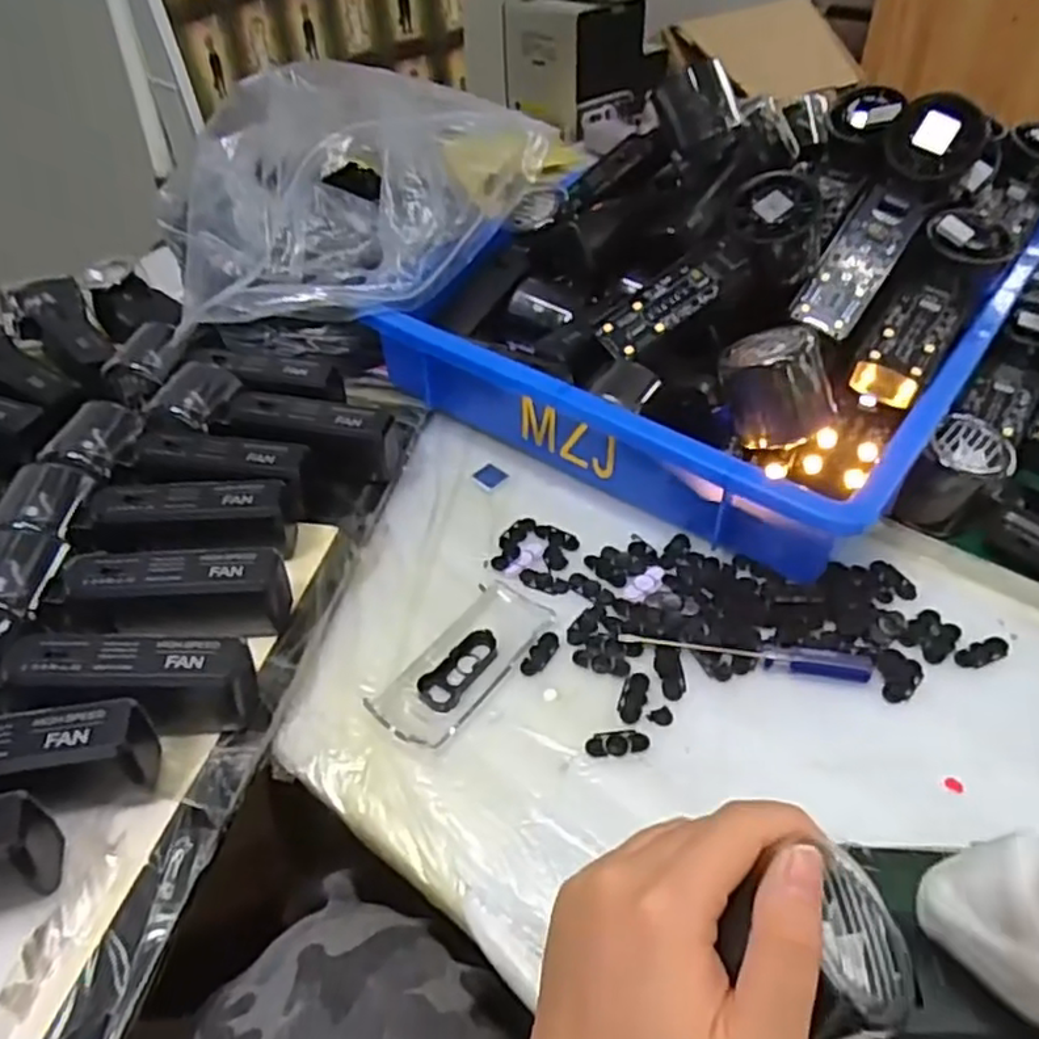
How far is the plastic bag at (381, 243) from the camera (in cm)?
52.9
